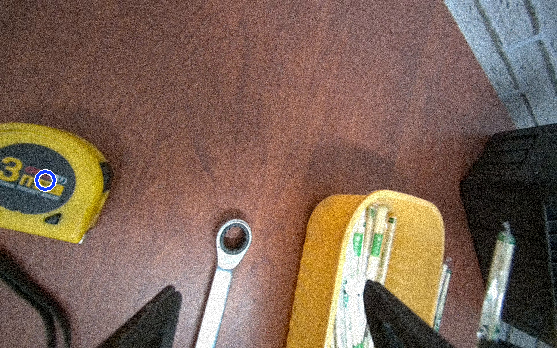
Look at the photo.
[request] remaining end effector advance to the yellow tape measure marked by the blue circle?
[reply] about 0.024m
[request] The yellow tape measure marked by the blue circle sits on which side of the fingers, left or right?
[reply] left
